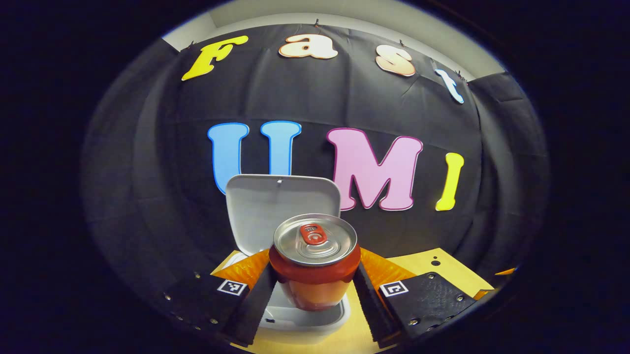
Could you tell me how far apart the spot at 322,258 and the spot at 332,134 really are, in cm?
45.5 centimetres
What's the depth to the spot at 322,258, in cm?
8.9 centimetres
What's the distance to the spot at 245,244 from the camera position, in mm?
257 millimetres
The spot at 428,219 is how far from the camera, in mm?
555 millimetres
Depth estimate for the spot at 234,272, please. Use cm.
8.6 centimetres
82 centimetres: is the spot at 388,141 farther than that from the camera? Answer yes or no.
no
